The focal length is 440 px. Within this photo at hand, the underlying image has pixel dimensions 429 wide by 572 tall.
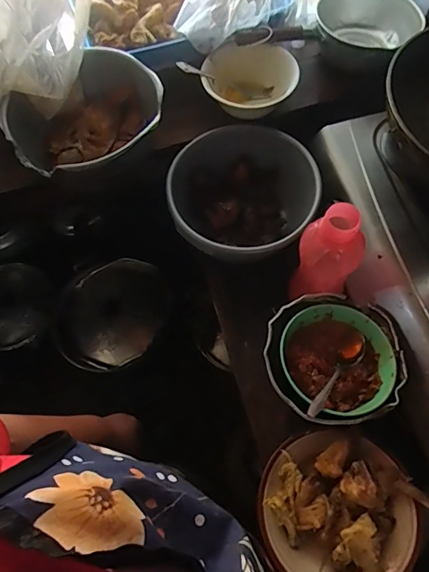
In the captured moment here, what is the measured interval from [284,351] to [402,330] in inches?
6.65

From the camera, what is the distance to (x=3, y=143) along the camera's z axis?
69.6 cm

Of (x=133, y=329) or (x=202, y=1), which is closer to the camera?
(x=202, y=1)

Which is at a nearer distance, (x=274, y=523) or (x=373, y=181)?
(x=274, y=523)

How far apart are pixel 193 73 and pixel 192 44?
0.060 m

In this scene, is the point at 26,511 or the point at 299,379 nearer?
the point at 26,511

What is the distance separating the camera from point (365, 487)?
0.535 metres

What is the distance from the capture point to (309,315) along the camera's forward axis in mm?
633

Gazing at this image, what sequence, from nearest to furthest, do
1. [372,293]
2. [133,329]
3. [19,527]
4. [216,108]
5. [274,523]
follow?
[19,527] < [274,523] < [372,293] < [216,108] < [133,329]

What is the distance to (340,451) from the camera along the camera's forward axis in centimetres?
58.2

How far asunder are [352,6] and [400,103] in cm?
33.4

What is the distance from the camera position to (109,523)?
25.4 centimetres

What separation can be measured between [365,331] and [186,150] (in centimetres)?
40.7

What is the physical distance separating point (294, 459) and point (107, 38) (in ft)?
2.474

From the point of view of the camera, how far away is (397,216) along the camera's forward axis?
65.6 cm

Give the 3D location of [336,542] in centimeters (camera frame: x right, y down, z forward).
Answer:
(15.2, 31.9, 55.1)

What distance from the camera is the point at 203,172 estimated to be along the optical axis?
0.799 m

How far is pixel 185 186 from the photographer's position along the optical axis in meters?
0.813

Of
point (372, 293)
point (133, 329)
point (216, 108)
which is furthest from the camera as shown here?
point (133, 329)

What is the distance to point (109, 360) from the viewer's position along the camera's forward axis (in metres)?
1.282

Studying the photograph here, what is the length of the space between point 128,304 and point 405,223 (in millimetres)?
899

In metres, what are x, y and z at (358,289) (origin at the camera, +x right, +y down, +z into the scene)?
(0.218, 0.006, 0.667)

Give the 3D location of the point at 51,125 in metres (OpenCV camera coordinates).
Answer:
(-0.261, -0.257, 0.709)
